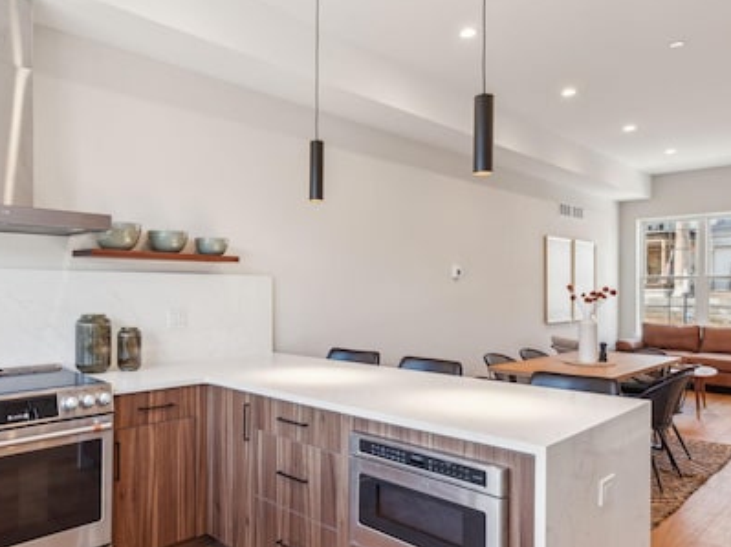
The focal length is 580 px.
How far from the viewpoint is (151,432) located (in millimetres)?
2615

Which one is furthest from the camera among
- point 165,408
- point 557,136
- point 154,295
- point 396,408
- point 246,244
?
point 557,136

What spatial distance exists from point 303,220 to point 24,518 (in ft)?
8.94

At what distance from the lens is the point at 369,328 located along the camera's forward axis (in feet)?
16.0

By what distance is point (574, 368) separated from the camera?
4.77 meters

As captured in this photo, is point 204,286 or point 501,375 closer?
point 204,286

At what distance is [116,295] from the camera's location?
3.09 m

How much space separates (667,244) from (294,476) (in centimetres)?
836

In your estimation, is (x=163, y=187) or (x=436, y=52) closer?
(x=163, y=187)

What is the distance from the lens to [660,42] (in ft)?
14.3

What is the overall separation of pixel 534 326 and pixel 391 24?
4.43m

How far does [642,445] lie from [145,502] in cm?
211

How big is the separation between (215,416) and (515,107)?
13.6ft

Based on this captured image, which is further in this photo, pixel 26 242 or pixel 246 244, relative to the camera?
pixel 246 244

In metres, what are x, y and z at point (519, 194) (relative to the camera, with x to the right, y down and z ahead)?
(1.73, -0.90, 6.95)

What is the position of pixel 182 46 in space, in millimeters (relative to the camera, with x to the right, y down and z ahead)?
(-1047, -1287, 3225)

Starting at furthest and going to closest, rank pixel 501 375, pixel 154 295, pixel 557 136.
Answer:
pixel 557 136 → pixel 501 375 → pixel 154 295

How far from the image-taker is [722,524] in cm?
357

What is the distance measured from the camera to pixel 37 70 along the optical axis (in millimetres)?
2888

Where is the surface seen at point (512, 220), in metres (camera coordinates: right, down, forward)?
(1.62, -0.59, 6.82)

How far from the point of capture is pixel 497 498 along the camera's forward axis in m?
1.76

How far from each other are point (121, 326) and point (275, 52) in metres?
1.89

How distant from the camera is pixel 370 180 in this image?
195 inches
